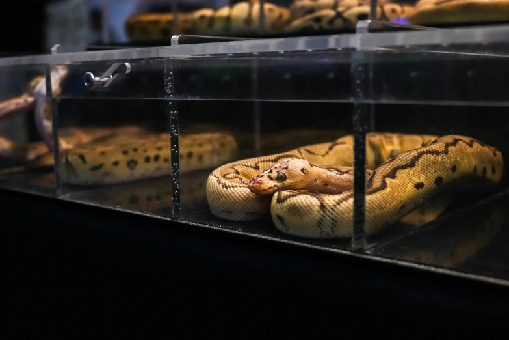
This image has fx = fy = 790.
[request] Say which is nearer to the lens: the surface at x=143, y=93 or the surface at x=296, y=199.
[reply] the surface at x=296, y=199
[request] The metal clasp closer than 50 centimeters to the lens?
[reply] no
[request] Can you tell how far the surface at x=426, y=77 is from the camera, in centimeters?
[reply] around 52.8 centimeters
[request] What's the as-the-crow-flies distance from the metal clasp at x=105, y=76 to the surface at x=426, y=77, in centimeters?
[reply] around 28.0 centimeters
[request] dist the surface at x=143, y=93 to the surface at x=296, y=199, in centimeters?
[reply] around 17.4 centimeters
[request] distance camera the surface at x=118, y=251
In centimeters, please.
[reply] around 60.6 centimeters
